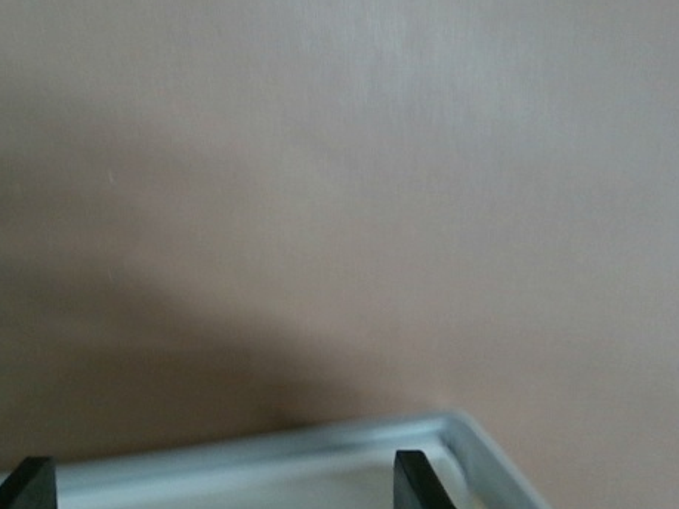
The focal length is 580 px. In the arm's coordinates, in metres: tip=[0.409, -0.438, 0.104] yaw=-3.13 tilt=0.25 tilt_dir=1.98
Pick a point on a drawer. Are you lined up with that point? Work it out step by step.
Drawer: pixel (232, 459)
Spot straight below the gripper: (218, 307)
Gap right in the image ≈ 0.003 m
Gap up in the image ≈ -0.074 m
Image right, in the arm's axes = (cos(yaw), sin(yaw)) = (cos(-3.13), sin(-3.13)) = (-1.000, -0.012)
Image up, in the arm's axes = (-sin(yaw), cos(yaw)) = (0.012, -1.000)
Move = gap right × image right + gap up × image up = 0.003 × (-1.000, -0.012) + (-0.074) × (0.012, -1.000) = (-0.004, 0.074) m
Target = tip + move = (0.409, -0.438) + (-0.004, 0.074) = (0.405, -0.364) m
Length of the move = √((-0.004)² + 0.074²) = 0.074 m
Lined up (within 0.02 m)? 0.074 ≥ 0.02, so no
